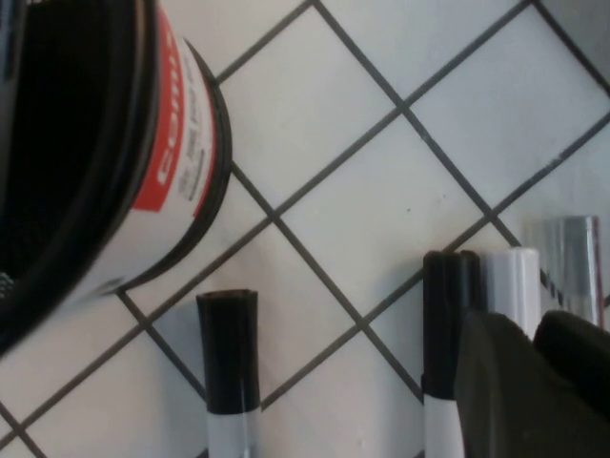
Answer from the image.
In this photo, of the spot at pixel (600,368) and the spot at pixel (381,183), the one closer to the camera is the spot at pixel (600,368).
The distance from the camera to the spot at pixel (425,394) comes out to 157 millimetres.
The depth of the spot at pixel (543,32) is 166 millimetres.
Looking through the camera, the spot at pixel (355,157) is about 167 millimetres away.
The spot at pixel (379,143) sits 167 millimetres from the camera.
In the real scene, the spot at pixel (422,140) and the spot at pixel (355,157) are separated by 20 millimetres, point to point.
